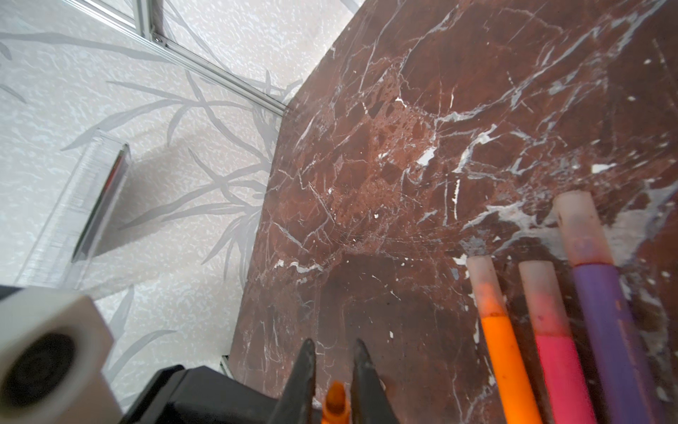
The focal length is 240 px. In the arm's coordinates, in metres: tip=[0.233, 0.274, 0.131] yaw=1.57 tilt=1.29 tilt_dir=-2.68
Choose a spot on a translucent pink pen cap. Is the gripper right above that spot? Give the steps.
Translucent pink pen cap: pixel (587, 249)
Where the gripper would land: (327, 350)
Error right in the image ~ 0.068 m
Error up in the image ~ 0.040 m
Image right, in the arm's axes = (cos(yaw), sin(yaw)) = (cos(1.57), sin(1.57)) = (0.001, 1.000)
Image up, in the arm's axes = (-sin(yaw), cos(yaw)) = (-1.000, 0.001)
Move = error right * image right + error up * image up = 0.068 * (0.001, 1.000) + 0.040 * (-1.000, 0.001) = (-0.040, 0.068) m
New position = tip + move = (0.233, 0.274) + (-0.040, 0.068) = (0.193, 0.342) m
Length of the move = sqrt((-0.040)**2 + 0.068**2) = 0.079 m
Lined up (within 0.02 m)? 0.079 >= 0.02, so no
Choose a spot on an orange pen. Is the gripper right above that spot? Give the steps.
Orange pen: pixel (521, 411)
Where the gripper would land: (327, 350)
Error right in the image ~ 0.013 m
Error up in the image ~ -0.023 m
Image right, in the arm's axes = (cos(yaw), sin(yaw)) = (cos(1.57), sin(1.57)) = (0.001, 1.000)
Image up, in the arm's axes = (-sin(yaw), cos(yaw)) = (-1.000, 0.001)
Move = error right * image right + error up * image up = 0.013 * (0.001, 1.000) + (-0.023) * (-1.000, 0.001) = (0.023, 0.013) m
New position = tip + move = (0.233, 0.274) + (0.023, 0.013) = (0.256, 0.287) m
Length of the move = sqrt(0.023**2 + 0.013**2) = 0.026 m
Lined up (within 0.02 m)? 0.026 >= 0.02, so no
